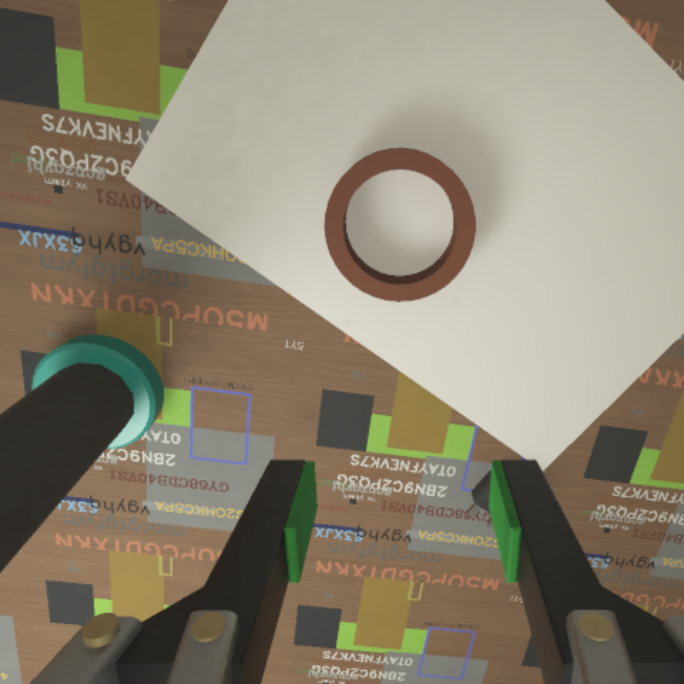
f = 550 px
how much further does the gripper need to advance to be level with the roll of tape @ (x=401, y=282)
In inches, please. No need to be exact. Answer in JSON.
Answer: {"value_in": 10}
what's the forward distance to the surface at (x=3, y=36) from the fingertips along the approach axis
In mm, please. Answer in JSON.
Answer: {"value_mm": 275}
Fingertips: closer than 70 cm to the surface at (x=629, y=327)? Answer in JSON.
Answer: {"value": true}
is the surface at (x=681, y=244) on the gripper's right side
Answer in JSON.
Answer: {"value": true}
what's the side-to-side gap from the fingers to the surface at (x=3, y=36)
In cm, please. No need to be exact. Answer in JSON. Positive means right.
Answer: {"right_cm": -25}
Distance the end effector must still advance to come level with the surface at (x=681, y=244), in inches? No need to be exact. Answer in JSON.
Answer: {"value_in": 11}
